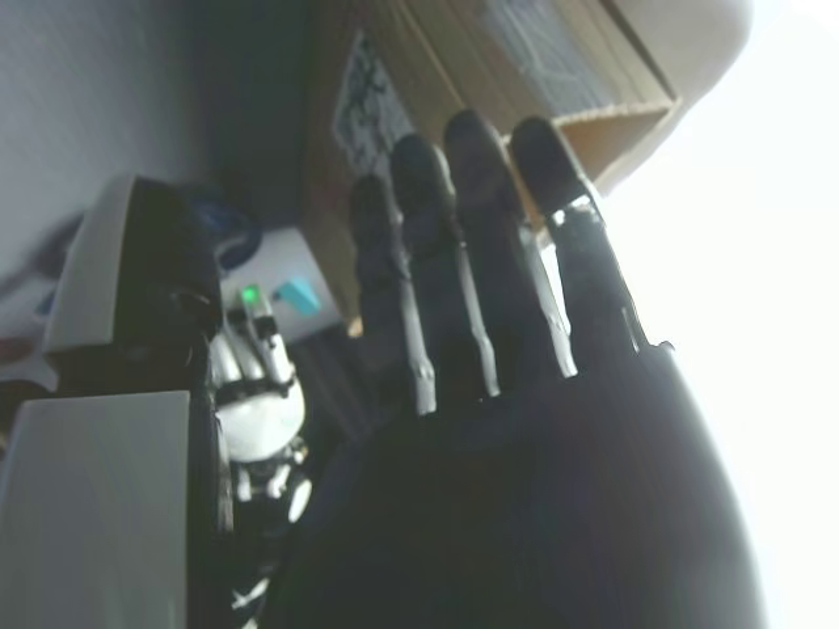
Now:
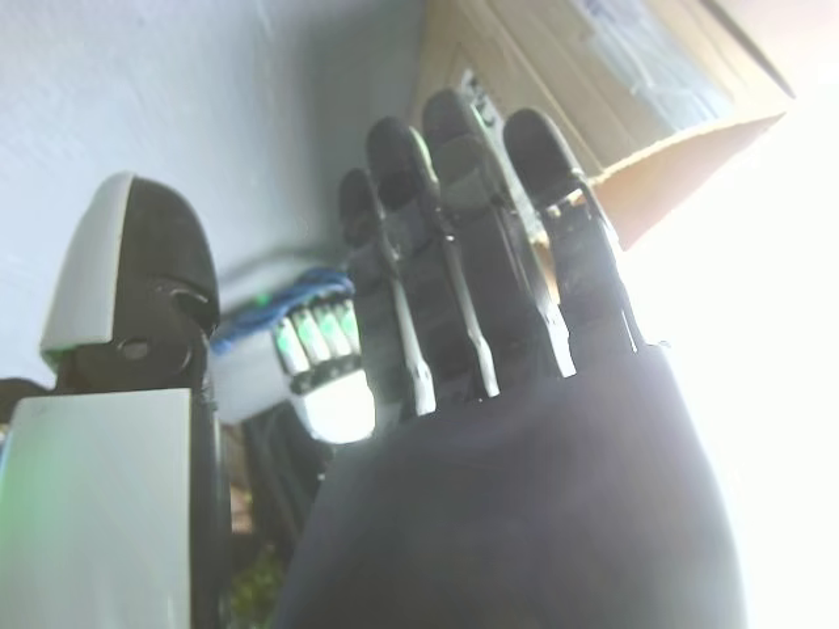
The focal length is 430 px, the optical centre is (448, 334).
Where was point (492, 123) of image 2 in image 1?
[383, 87]
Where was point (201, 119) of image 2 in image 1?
[57, 55]
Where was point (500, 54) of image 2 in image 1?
[391, 18]
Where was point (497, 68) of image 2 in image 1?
[389, 33]
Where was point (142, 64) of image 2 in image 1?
out of view
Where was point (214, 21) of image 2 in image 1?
out of view
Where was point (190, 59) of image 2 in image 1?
out of view
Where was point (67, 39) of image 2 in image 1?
out of view
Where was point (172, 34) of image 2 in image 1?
out of view
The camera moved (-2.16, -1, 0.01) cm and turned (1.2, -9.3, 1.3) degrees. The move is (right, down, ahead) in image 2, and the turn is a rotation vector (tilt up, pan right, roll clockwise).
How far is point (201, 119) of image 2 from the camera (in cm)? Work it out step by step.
Same point in image 1: (57, 55)
Lens distortion: too large to triangulate
Depth: about 21.7 cm
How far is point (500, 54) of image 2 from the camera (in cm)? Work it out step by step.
Same point in image 1: (391, 18)
Lens distortion: small
Without the rotation = (391, 18) rotated by (-1.2, 9.3, -1.3) degrees = (455, 35)
Parallax in x = 455 - 500 = -45 px
Pixels from centre = 455 - 448 = 7 px
Depth = (focal length * move right - pixels from centre * move ahead) / parallax = (430 * (-2.16) - 7 * 0.01) / (-45) = (-928.8 - 0.07) / (-45) = -928.87 / (-45) = 20.6 cm
